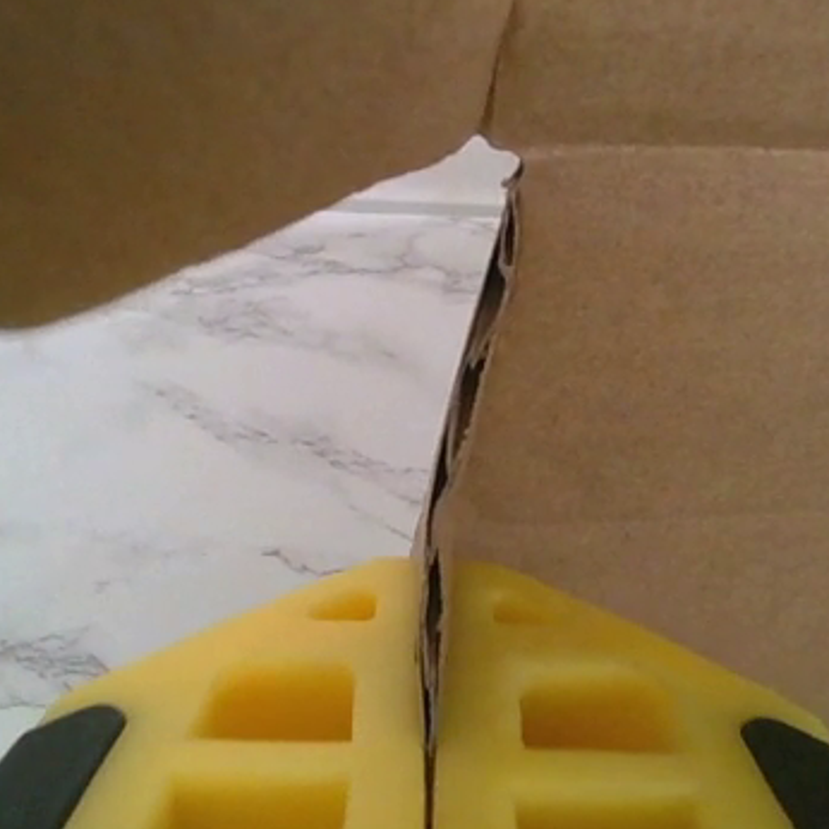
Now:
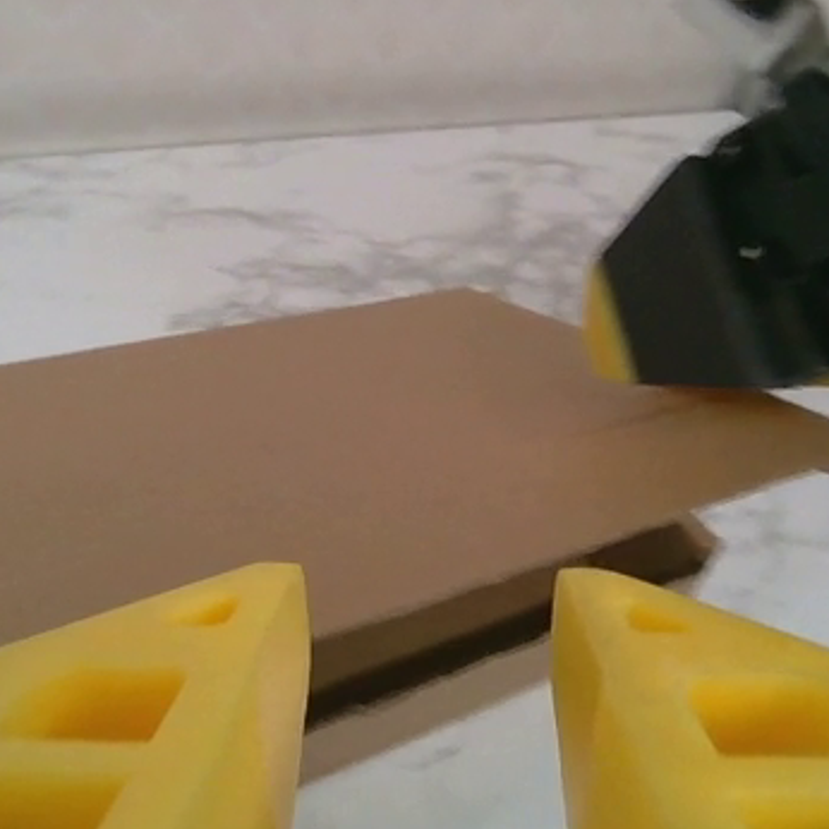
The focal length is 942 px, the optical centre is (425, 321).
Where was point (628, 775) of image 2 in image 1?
on the gripper
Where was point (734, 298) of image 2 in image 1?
out of view
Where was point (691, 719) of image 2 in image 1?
on the gripper
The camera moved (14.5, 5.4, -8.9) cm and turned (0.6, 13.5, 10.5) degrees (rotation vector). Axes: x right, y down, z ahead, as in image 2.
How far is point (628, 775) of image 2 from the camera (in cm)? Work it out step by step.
Match in image 1: it moves with the camera, so can't triangulate
Estimated depth ≈ 6.5 cm
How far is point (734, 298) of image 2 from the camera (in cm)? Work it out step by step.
Match in image 1: out of view, so can't triangulate
Estimated depth ≈ 22.2 cm
